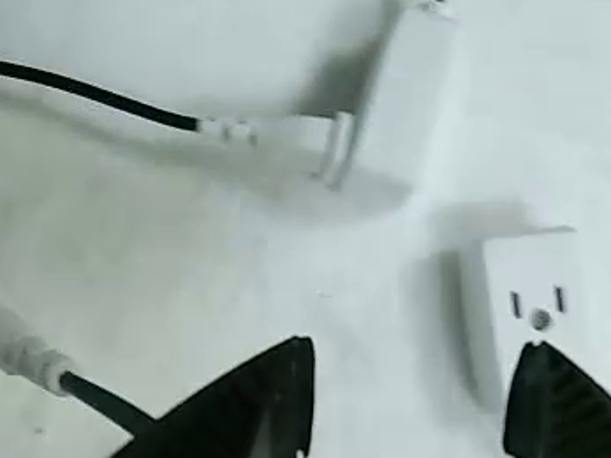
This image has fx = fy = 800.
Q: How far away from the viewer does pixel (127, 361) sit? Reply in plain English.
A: That's 8.2 inches.
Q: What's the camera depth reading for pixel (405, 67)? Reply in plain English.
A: The camera is 8.1 inches from pixel (405, 67).
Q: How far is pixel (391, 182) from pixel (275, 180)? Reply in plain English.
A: Close to 1.6 inches.
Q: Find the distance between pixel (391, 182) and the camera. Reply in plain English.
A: Depth: 7.9 inches.
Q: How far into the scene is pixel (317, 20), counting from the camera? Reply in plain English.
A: Close to 9.4 inches.
